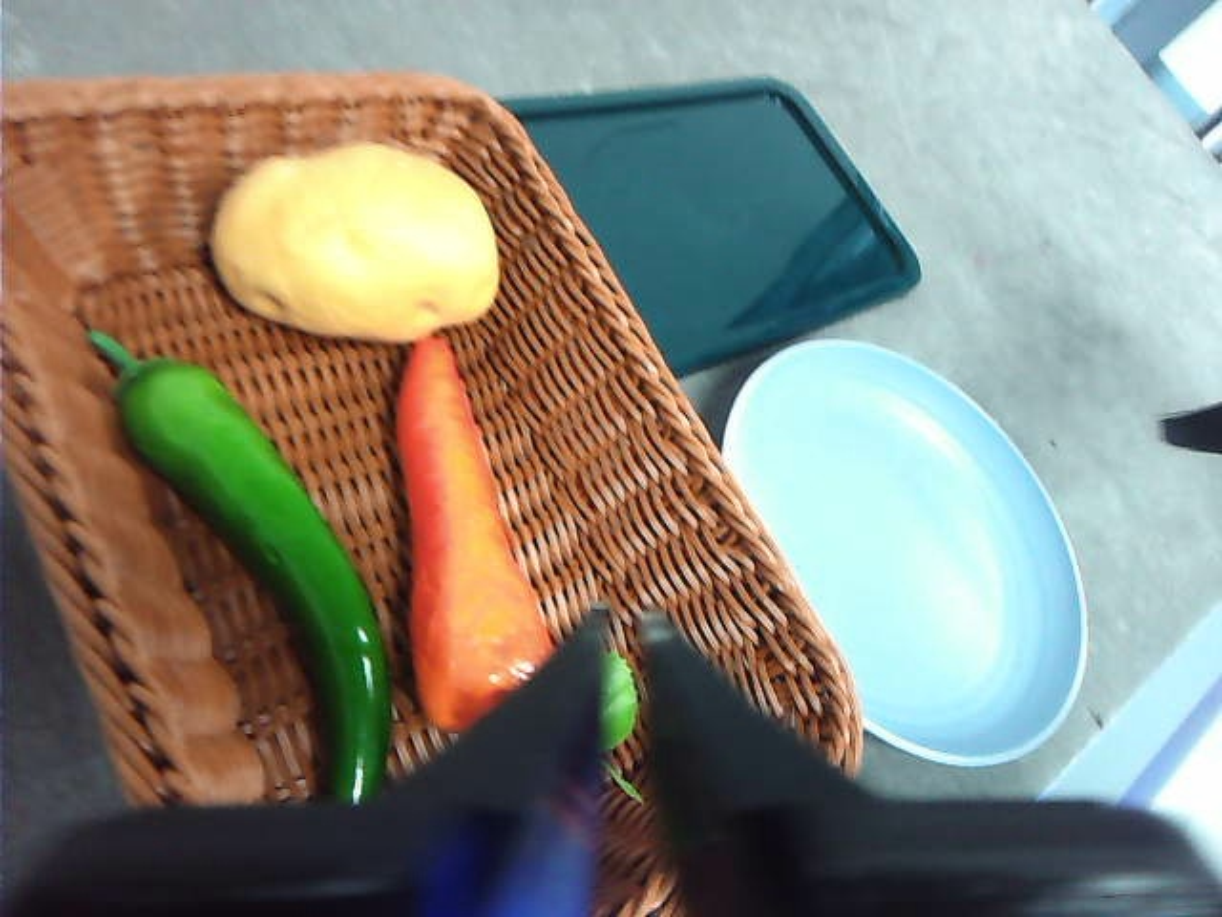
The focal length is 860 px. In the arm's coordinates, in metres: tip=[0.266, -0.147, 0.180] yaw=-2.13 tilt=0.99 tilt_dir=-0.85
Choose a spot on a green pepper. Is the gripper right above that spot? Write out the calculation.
Green pepper: pixel (270, 526)
Where the gripper would land: (401, 827)
Offset right in the image ≈ -0.056 m
Offset up in the image ≈ 0.070 m
Image right, in the arm's axes = (cos(yaw), sin(yaw)) = (cos(-2.13), sin(-2.13)) = (-0.531, -0.848)
Image up, in the arm's axes = (-sin(yaw), cos(yaw)) = (0.848, -0.531)
Move = offset right · image right + offset up · image up = -0.056 · (-0.531, -0.848) + 0.070 · (0.848, -0.531) = (0.089, 0.010) m
Goal = tip + move = (0.266, -0.147) + (0.089, 0.010) = (0.355, -0.137) m
Distance to move = √(0.089² + 0.010²) = 0.090 m
Lined up (within 0.02 m)? 0.090 ≥ 0.02, so no
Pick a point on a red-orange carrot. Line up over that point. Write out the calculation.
Red-orange carrot: pixel (459, 553)
Where the gripper would land: (401, 827)
Offset right in the image ≈ -0.001 m
Offset up in the image ≈ 0.071 m
Image right, in the arm's axes = (cos(yaw), sin(yaw)) = (cos(-2.13), sin(-2.13)) = (-0.531, -0.848)
Image up, in the arm's axes = (-sin(yaw), cos(yaw)) = (0.848, -0.531)
Move = offset right · image right + offset up · image up = -0.001 · (-0.531, -0.848) + 0.071 · (0.848, -0.531) = (0.061, -0.037) m
Goal = tip + move = (0.266, -0.147) + (0.061, -0.037) = (0.327, -0.184) m
Distance to move = √(0.061² + (-0.037)²) = 0.071 m
Lined up to begin with (within 0.02 m)? 0.071 ≥ 0.02, so no
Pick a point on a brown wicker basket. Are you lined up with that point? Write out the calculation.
Brown wicker basket: pixel (631, 461)
Where the gripper would land: (401, 827)
Offset right in the image ≈ 0.057 m
Offset up in the image ≈ 0.120 m
Image right, in the arm's axes = (cos(yaw), sin(yaw)) = (cos(-2.13), sin(-2.13)) = (-0.531, -0.848)
Image up, in the arm's axes = (-sin(yaw), cos(yaw)) = (0.848, -0.531)
Move = offset right · image right + offset up · image up = 0.057 · (-0.531, -0.848) + 0.120 · (0.848, -0.531) = (0.071, -0.112) m
Goal = tip + move = (0.266, -0.147) + (0.071, -0.112) = (0.337, -0.259) m
Distance to move = √(0.071² + (-0.112)²) = 0.133 m
Lined up (within 0.02 m)? 0.133 ≥ 0.02, so no
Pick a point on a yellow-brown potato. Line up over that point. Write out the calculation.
Yellow-brown potato: pixel (358, 243)
Where the gripper would land: (401, 827)
Offset right in the image ≈ -0.049 m
Offset up in the image ≈ 0.159 m
Image right, in the arm's axes = (cos(yaw), sin(yaw)) = (cos(-2.13), sin(-2.13)) = (-0.531, -0.848)
Image up, in the arm's axes = (-sin(yaw), cos(yaw)) = (0.848, -0.531)
Move = offset right · image right + offset up · image up = -0.049 · (-0.531, -0.848) + 0.159 · (0.848, -0.531) = (0.161, -0.043) m
Goal = tip + move = (0.266, -0.147) + (0.161, -0.043) = (0.427, -0.190) m
Distance to move = √(0.161² + (-0.043)²) = 0.167 m
Lined up to begin with (within 0.02 m)? 0.167 ≥ 0.02, so no
